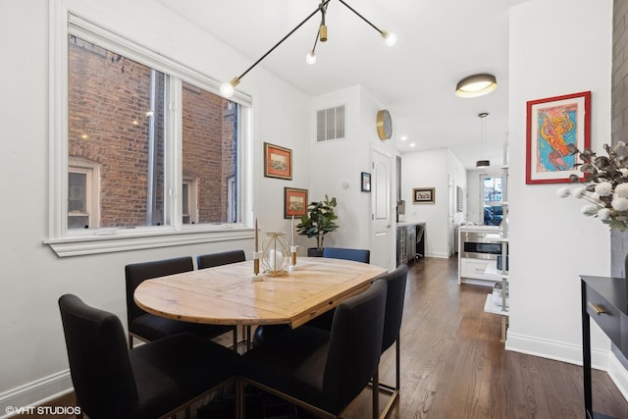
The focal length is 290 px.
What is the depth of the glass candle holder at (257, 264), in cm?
171.5
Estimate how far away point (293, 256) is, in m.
1.97
